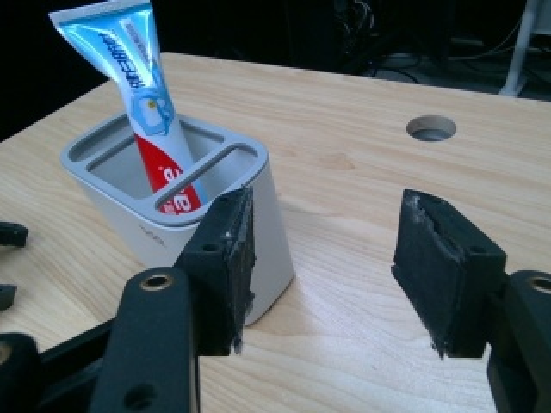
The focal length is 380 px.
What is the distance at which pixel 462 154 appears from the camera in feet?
1.14

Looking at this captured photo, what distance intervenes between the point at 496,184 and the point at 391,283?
13.7 cm

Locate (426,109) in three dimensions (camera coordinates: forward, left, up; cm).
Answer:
(41.2, -17.0, 11.0)

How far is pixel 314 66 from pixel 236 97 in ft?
4.21

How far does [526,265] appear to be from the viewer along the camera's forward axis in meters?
0.25

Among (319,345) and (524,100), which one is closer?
(319,345)

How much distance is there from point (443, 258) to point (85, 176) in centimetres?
22.1

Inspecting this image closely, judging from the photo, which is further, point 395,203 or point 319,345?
point 395,203

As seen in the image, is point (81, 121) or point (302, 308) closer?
point (302, 308)

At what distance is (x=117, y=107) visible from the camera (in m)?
0.57

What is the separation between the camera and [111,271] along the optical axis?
13.05 inches

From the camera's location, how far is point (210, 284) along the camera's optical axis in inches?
2.95

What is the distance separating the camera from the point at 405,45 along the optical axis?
1950 mm

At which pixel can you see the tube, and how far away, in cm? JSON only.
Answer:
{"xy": [147, 104], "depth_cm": 22.7}

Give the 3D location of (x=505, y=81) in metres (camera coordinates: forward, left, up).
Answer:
(1.583, -1.012, 0.549)

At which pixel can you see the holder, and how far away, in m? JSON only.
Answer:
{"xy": [145, 224], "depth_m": 0.203}

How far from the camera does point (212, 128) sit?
0.25 metres

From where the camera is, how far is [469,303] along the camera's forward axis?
73 mm

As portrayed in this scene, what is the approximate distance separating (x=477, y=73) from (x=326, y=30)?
752 mm
